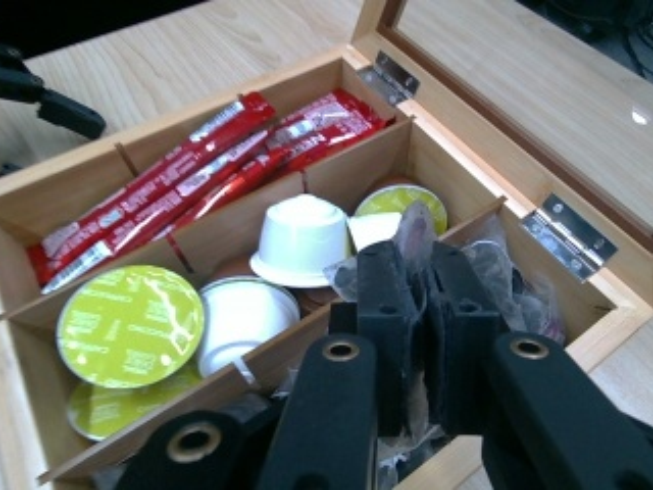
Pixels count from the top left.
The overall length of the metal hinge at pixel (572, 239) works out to 1.5 inches.
